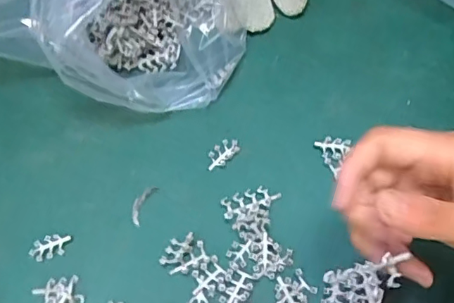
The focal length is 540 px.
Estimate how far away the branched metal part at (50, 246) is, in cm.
36.9
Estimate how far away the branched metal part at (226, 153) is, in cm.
39.7
